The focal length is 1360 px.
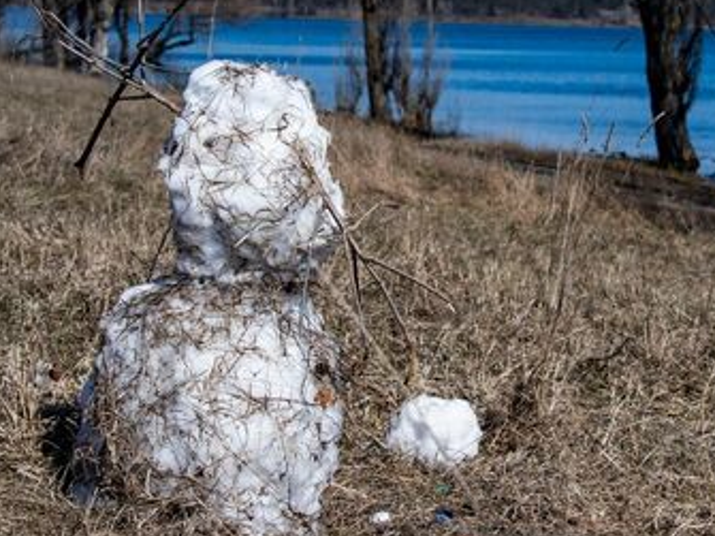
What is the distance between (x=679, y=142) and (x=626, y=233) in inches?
325

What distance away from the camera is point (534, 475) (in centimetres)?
396

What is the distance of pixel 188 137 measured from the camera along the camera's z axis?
3.48 m

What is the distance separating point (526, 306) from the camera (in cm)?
548

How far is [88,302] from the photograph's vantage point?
5229 millimetres

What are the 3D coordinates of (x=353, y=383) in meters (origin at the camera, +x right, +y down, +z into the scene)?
(-0.01, 0.37, 4.42)

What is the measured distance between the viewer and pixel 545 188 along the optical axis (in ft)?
35.3

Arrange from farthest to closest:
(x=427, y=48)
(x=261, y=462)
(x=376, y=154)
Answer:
(x=427, y=48) > (x=376, y=154) > (x=261, y=462)

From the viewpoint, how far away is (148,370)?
11.2 ft

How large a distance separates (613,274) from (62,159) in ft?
12.2

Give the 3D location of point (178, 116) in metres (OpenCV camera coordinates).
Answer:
(-0.46, -0.39, 3.55)

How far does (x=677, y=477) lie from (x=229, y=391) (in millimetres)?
1415

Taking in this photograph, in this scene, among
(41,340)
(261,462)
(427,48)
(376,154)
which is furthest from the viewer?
(427,48)

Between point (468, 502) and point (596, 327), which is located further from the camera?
point (596, 327)

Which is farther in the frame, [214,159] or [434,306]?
[434,306]

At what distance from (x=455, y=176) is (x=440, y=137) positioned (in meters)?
8.92

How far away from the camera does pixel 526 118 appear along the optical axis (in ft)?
90.1

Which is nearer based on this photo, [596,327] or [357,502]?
[357,502]

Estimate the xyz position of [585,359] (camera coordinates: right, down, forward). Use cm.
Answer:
(84, 34, 494)

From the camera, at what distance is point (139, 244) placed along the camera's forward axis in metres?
6.28

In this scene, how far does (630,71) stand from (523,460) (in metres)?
50.6

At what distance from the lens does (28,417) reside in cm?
401

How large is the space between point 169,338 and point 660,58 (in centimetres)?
1438
